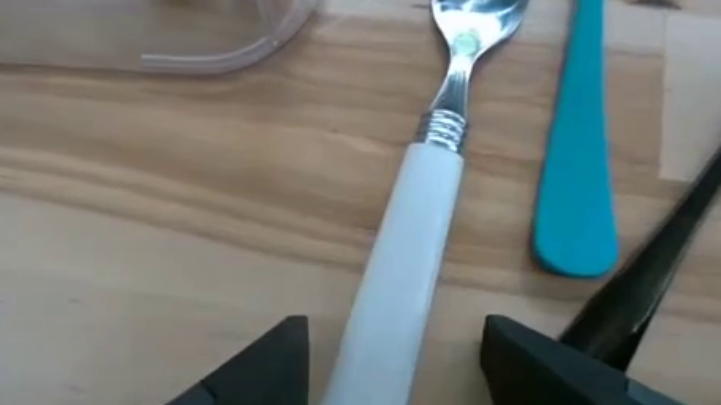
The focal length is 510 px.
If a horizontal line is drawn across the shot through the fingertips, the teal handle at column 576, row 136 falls above it.
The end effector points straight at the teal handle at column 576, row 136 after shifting 4.1 centimeters right and 3.8 centimeters up.
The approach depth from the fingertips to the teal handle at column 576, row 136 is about 2.4 centimeters.
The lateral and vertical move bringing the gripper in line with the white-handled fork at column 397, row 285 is 0.2 centimeters left and 1.1 centimeters up.
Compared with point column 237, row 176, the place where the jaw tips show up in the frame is lower.
